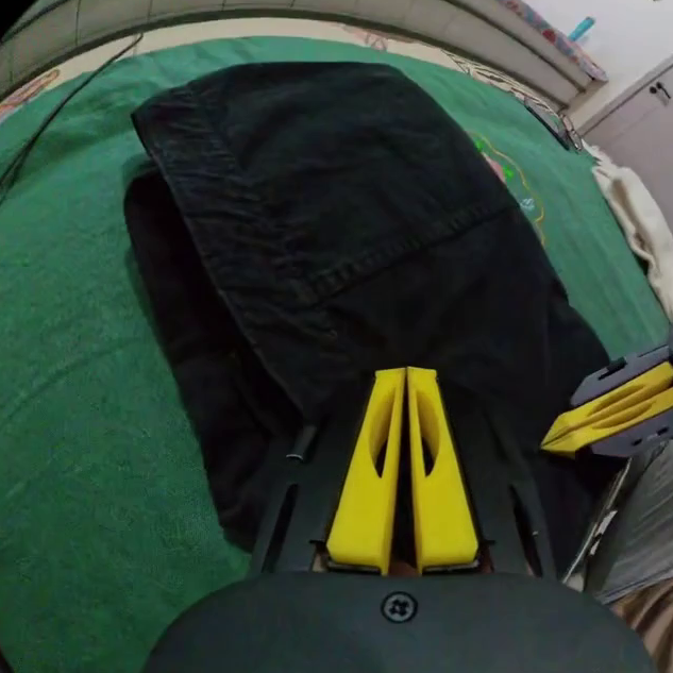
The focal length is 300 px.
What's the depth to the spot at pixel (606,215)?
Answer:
Maybe 475 millimeters.
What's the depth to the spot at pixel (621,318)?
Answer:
Maybe 339 millimeters.
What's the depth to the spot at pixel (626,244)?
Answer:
Maybe 469 millimeters.
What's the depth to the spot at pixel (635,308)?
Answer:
Maybe 371 millimeters.
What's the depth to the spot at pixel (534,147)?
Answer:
Maybe 444 millimeters.
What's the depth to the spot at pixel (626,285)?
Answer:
Maybe 386 millimeters.
